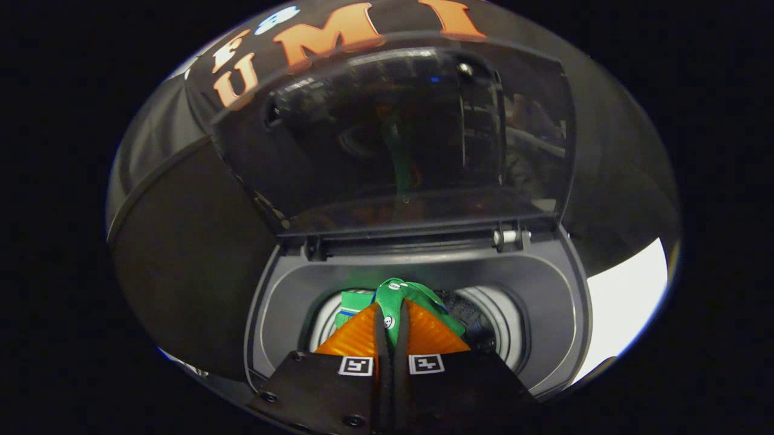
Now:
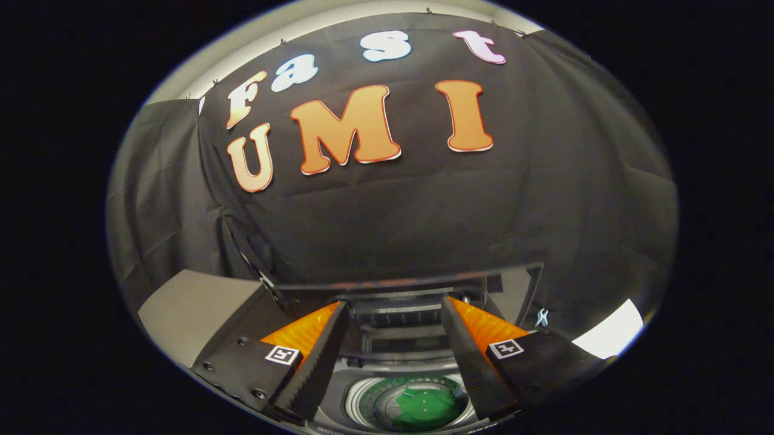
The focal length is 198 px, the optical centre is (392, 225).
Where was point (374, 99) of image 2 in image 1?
[356, 10]
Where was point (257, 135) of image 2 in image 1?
[242, 63]
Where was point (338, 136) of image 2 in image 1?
[322, 40]
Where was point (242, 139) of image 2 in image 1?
[227, 73]
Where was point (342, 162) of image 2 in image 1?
[326, 57]
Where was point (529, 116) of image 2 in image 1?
out of view
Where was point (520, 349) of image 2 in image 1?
on the gripper
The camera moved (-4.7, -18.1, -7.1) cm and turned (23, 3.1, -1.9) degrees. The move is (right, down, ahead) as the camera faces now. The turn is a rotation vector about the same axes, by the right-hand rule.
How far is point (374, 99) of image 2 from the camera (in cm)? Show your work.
Match in image 1: (356, 10)
Lens distortion: too large to triangulate
Estimated depth ≈ 54.0 cm
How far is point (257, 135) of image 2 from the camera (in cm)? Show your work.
Match in image 1: (242, 63)
Lens distortion: too large to triangulate
Estimated depth ≈ 63.5 cm
